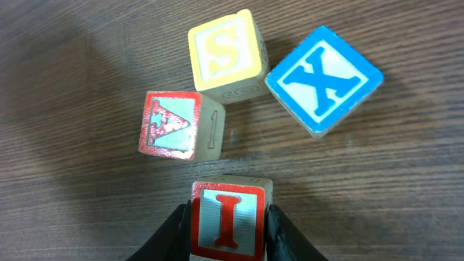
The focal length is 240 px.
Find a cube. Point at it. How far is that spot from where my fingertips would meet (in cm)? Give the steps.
Where the fingertips would meet: at (229, 216), depth ~ 9.5 cm
Cube: at (324, 78), depth ~ 8.4 cm
Ahead = object depth - fingertip depth = 8.4 - 9.5 = -1.1 cm
Right of the fingertips ~ 3.4 cm
Down from the fingertips ~ -5.3 cm
Total distance = sqrt(ahead**2 + right**2 + down**2) = sqrt((-1.1)**2 + 3.4**2 + (-5.3)**2) = 6.4 cm
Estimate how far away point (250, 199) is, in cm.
8.7
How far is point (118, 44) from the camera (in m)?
0.160
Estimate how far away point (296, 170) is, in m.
0.113
